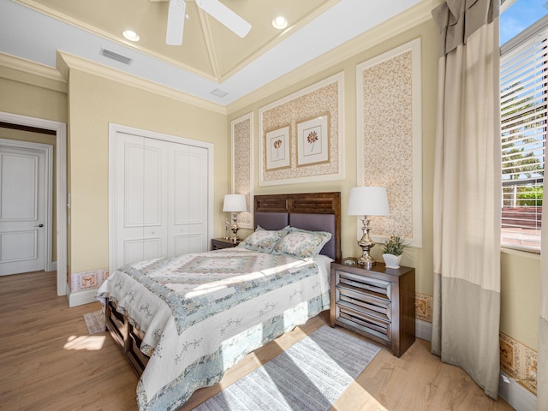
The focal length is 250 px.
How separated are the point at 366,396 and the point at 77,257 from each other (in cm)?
343

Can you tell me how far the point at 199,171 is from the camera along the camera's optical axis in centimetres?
426

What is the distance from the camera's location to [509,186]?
5.55ft

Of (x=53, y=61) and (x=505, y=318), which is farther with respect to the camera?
(x=53, y=61)

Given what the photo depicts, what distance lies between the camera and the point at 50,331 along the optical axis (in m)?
2.44

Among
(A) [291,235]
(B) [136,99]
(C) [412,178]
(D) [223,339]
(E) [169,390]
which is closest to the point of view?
(E) [169,390]

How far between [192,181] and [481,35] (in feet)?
12.5

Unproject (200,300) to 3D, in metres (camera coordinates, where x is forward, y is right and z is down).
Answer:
(1.58, -0.47, 0.61)

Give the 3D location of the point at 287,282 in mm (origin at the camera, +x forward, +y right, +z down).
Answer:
(2117, 114, 663)

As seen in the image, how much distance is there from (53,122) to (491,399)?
5.25 metres

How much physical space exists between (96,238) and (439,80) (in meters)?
4.10

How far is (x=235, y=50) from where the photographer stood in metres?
3.02

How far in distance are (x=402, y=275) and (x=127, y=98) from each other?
4.01 meters

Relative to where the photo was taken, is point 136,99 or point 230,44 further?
point 136,99

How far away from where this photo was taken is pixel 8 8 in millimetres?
2318

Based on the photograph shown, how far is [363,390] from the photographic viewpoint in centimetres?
163

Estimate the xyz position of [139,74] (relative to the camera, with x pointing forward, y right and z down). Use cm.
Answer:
(345, -188, -183)

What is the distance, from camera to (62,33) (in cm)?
263

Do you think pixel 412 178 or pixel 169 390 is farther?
pixel 412 178

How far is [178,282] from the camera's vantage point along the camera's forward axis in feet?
6.11

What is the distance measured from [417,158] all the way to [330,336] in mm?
1833

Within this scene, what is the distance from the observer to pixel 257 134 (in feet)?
13.1

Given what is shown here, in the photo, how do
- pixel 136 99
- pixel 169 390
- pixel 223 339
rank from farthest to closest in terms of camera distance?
pixel 136 99 > pixel 223 339 > pixel 169 390
